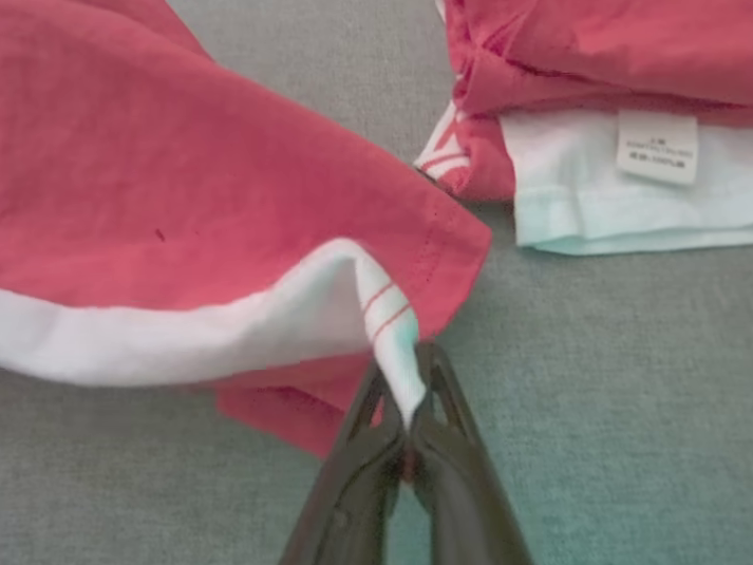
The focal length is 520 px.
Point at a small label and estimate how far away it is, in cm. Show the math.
Location: (657, 135)
Edge pixels: (618, 145), (697, 150)
Size in pixels = √((697 − 618)² + (150 − 145)²) = 79 px
Physical size ≈ 2.6 cm
Depth = focal length × physical size / size in pixels = 520 × 2.6 / 79 = 17.1 cm
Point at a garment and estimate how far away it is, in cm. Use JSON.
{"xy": [33, 199], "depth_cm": 14.5}
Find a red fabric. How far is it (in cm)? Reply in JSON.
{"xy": [647, 26], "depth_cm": 18.0}
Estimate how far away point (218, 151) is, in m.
0.145
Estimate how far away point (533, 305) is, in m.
0.160
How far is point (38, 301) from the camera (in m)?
0.128
